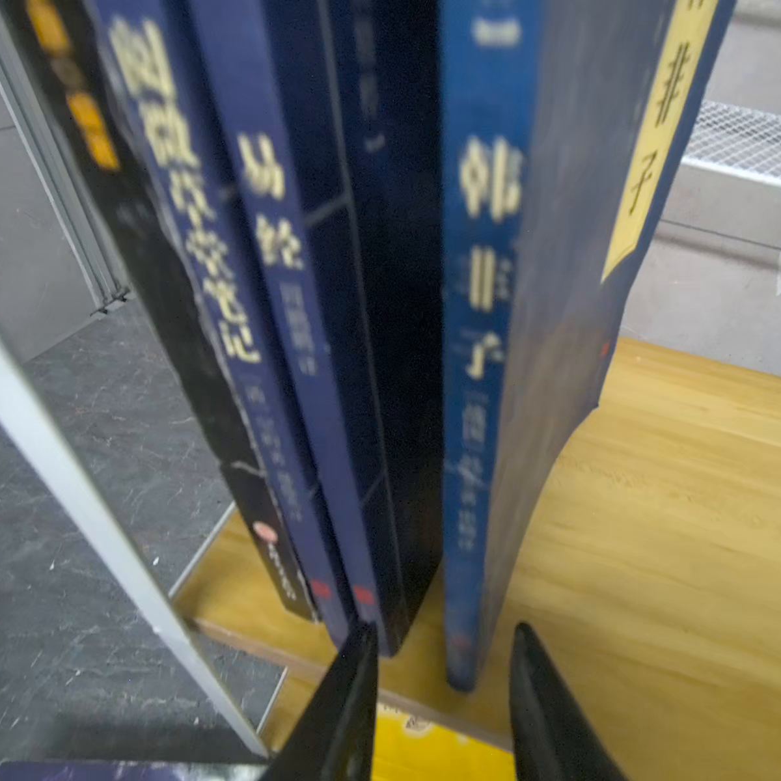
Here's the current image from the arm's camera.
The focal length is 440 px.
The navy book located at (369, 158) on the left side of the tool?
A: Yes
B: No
A
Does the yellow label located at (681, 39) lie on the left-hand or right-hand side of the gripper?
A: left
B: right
B
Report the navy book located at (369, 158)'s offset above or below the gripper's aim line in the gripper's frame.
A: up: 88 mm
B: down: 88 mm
A
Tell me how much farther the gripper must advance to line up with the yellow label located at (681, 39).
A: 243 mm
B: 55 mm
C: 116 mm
B
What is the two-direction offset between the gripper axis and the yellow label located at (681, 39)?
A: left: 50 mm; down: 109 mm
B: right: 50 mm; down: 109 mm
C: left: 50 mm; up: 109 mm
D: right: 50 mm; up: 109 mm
D
